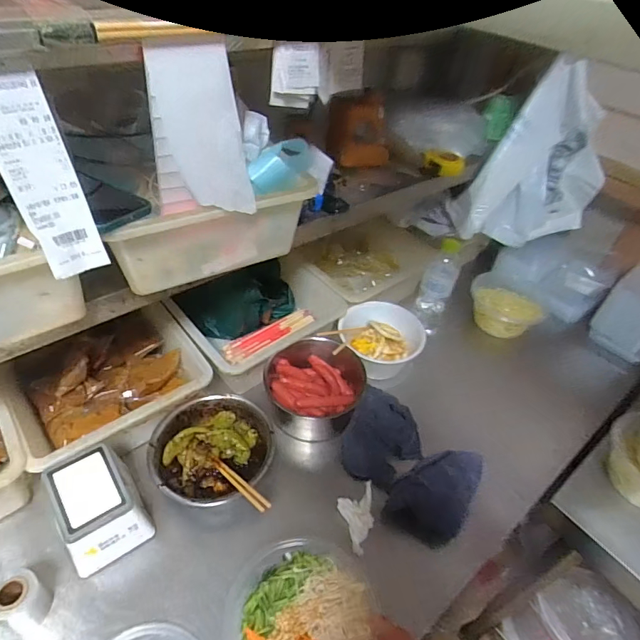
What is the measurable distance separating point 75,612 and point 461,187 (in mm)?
1043

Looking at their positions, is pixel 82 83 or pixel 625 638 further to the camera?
pixel 625 638

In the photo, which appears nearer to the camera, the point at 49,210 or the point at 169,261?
the point at 49,210

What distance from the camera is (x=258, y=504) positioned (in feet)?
1.855

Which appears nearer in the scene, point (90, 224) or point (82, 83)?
point (90, 224)

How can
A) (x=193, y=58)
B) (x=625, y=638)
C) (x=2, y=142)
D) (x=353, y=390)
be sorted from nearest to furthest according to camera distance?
(x=2, y=142) → (x=193, y=58) → (x=353, y=390) → (x=625, y=638)

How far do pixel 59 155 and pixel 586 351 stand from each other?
3.477 feet

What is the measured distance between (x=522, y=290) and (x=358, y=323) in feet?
1.458

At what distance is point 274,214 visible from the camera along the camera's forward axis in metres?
0.555

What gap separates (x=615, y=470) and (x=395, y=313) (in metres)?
0.462

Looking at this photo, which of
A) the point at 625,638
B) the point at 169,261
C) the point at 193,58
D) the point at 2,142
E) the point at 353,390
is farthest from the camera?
the point at 625,638

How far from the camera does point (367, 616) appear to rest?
0.485 meters

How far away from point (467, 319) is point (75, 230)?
2.790 feet

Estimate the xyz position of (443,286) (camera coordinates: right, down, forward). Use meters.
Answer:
(0.245, -0.066, 0.847)

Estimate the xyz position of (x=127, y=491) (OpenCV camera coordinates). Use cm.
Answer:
(-25.7, 22.9, 57.2)

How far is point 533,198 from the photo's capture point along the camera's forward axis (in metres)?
0.949

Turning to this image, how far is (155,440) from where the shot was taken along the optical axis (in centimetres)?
65.4

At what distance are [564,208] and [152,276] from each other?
915 mm

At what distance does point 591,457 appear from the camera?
30.64 inches

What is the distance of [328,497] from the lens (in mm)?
711

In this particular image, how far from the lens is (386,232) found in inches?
42.30

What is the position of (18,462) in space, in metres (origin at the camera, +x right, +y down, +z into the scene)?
(-0.394, 0.186, 0.558)

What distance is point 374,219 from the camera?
107.3 centimetres
